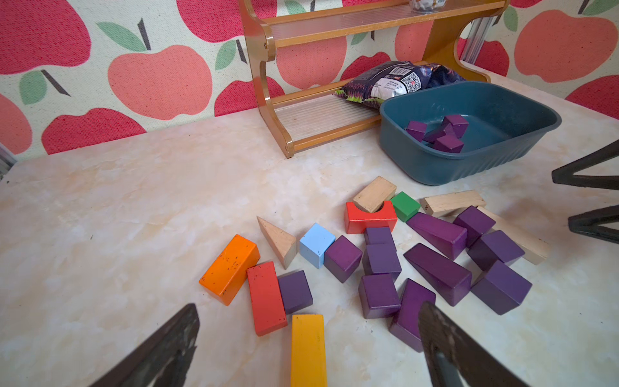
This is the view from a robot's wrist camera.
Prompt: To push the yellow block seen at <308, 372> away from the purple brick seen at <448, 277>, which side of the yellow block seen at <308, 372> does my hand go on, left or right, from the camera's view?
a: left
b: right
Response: b

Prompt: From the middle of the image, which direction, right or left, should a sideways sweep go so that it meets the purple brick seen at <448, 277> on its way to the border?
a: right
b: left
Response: a

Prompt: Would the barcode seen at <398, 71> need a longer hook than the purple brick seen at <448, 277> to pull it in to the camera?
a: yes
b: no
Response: a

